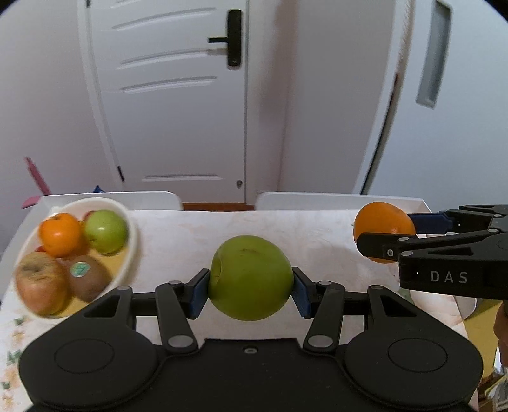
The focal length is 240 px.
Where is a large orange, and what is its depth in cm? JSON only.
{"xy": [376, 216], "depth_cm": 16.7}
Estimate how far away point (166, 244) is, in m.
0.285
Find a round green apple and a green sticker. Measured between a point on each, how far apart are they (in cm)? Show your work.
Round green apple: pixel (251, 273), depth ~ 11.7 cm
Green sticker: pixel (78, 269), depth ~ 20.0 cm
Offset in the image plane ~ 18.6 cm
Depth offset = 20.0 - 11.7 = 8.3 cm
Straight-line distance = sqrt(offset in the image plane**2 + depth offset**2) = sqrt(18.6**2 + 8.3**2) = 20.4 cm
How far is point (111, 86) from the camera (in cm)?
89.0
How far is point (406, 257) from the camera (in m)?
0.095
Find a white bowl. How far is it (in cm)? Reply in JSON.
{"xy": [78, 208], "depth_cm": 29.0}
